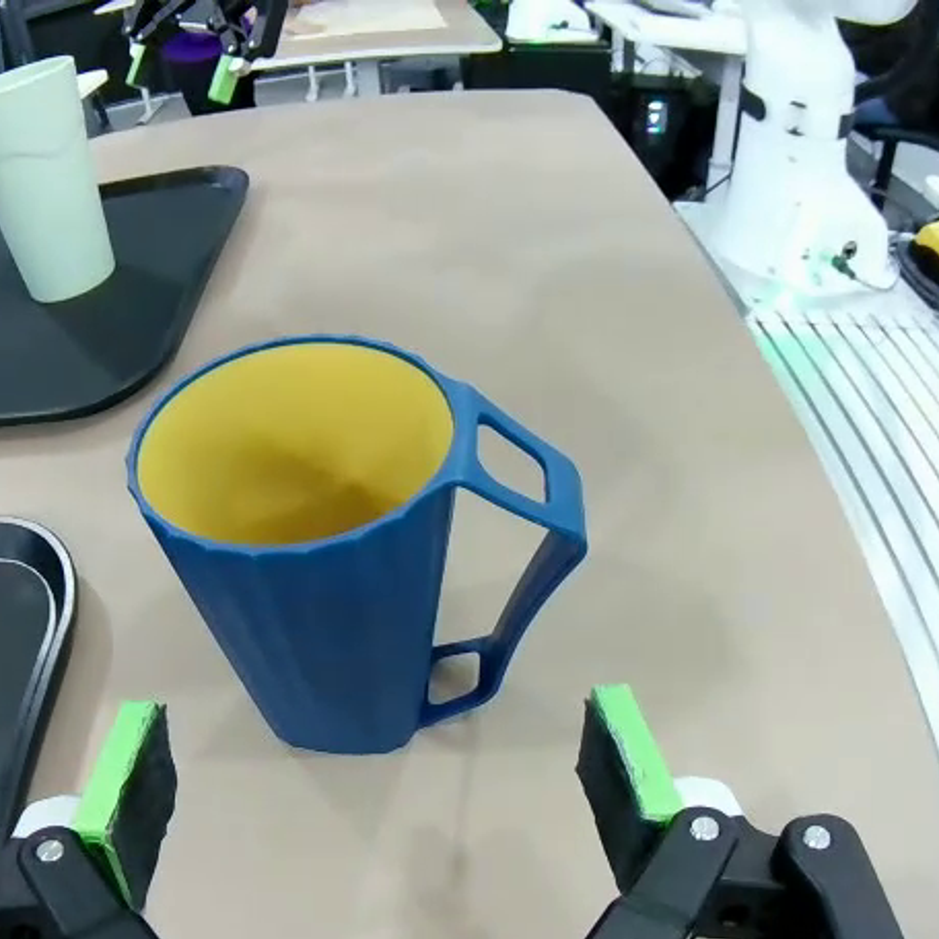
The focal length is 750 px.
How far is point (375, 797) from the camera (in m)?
0.223
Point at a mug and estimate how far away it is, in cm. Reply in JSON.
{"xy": [305, 559], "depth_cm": 14.6}
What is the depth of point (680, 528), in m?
0.289
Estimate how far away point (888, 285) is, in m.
0.621
